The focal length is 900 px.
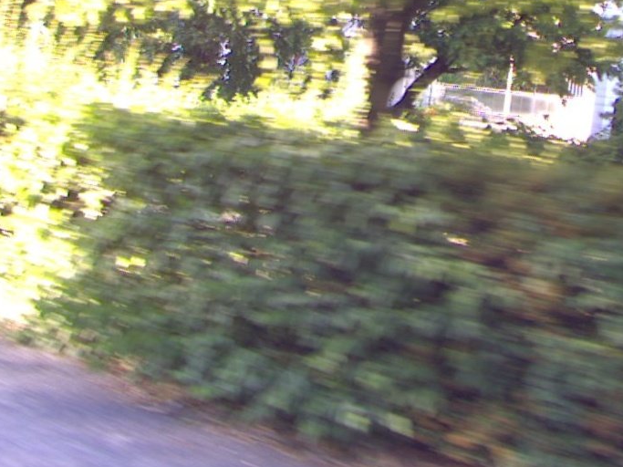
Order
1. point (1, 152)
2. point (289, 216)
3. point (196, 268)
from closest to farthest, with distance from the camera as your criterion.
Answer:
point (196, 268) → point (289, 216) → point (1, 152)

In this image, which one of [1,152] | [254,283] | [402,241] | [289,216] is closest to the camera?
[402,241]

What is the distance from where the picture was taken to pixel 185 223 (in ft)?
14.6

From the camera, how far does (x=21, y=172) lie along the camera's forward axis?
5848mm

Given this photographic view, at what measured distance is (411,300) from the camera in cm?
377

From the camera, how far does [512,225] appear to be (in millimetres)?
3631

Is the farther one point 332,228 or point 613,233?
point 332,228

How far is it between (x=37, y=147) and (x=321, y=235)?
8.71 ft

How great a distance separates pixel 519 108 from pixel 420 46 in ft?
83.9

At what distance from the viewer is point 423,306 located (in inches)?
150

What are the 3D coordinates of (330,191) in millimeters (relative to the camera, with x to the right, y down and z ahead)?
(87, -178, 3955)

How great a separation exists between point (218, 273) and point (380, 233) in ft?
3.07

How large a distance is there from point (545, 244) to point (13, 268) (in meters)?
3.23

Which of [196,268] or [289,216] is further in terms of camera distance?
[289,216]

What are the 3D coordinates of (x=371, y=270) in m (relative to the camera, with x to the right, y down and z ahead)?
(0.26, 0.15, 3.88)

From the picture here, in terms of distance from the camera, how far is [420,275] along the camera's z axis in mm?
3709

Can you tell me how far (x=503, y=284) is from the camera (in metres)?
3.60

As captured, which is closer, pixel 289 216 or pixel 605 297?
pixel 605 297

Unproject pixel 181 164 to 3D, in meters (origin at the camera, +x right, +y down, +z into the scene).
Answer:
(-0.65, -0.34, 4.53)

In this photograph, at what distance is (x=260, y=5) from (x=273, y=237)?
7.11 ft

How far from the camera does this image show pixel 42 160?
5859 millimetres

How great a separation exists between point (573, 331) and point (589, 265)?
1.71 feet

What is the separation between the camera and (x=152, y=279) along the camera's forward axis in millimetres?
5116
